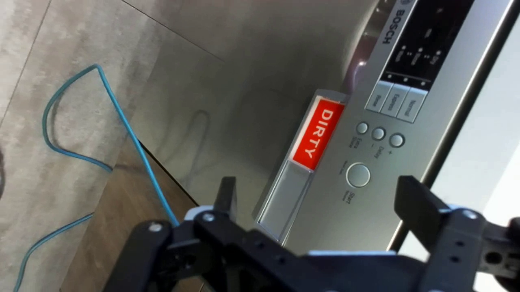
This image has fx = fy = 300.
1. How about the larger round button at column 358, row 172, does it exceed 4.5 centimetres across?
no
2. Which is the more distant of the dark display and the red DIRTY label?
the red DIRTY label
